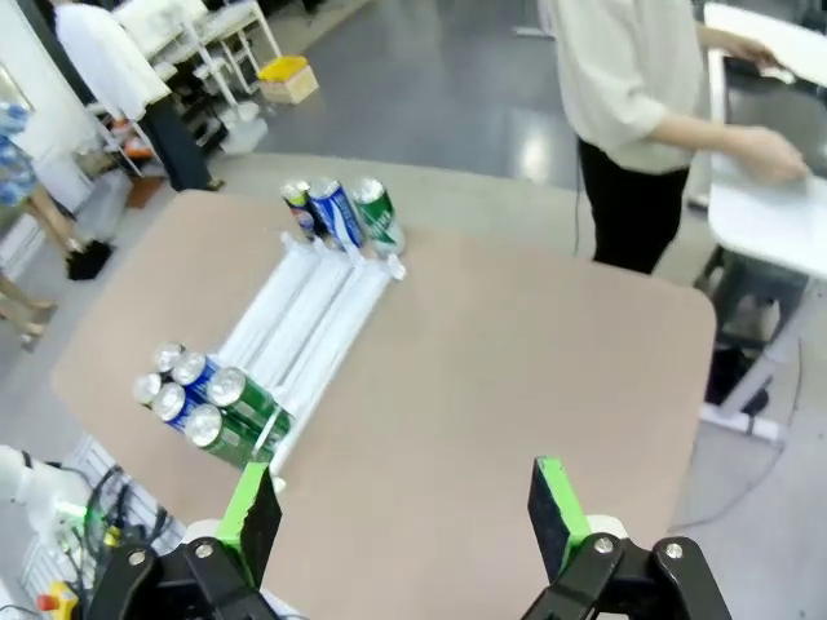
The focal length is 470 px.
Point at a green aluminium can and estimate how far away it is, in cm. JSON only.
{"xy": [371, 199], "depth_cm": 64.7}
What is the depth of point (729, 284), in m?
1.165
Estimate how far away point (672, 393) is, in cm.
52.0
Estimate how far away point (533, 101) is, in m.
2.381
